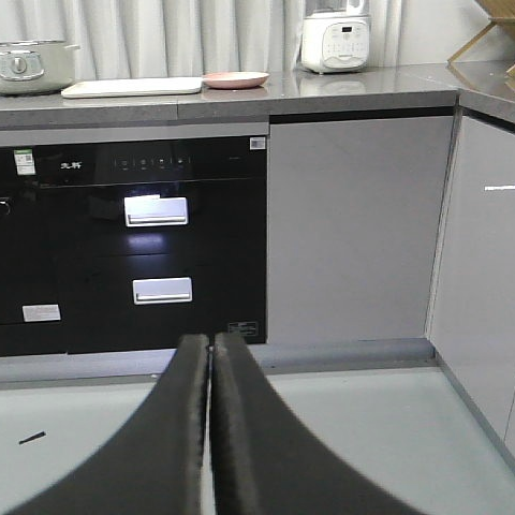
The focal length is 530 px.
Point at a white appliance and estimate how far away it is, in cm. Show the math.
Location: (335, 45)
Opposite edges: (303, 36), (369, 36)
Size in the image = 369 - 303 = 66 px
Real size ≈ 20.9 cm
Depth = focal length · real size / size in the image = 530 · 20.9 / 66 = 167.8 cm
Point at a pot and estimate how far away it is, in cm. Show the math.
Location: (17, 67)
Opposite edges: (24, 41), (24, 93)
Size in the image = 93 - 41 = 52 px
Real size ≈ 13.6 cm
Depth = focal length · real size / size in the image = 530 · 13.6 / 52 = 138.6 cm
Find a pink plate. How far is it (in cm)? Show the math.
Location: (223, 79)
Opposite edges: (203, 80), (266, 80)
Size in the image = 266 - 203 = 63 px
Real size ≈ 17.8 cm
Depth = focal length · real size / size in the image = 530 · 17.8 / 63 = 149.7 cm
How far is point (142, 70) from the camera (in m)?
1.86
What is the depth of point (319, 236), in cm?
145.3
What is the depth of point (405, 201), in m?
1.42
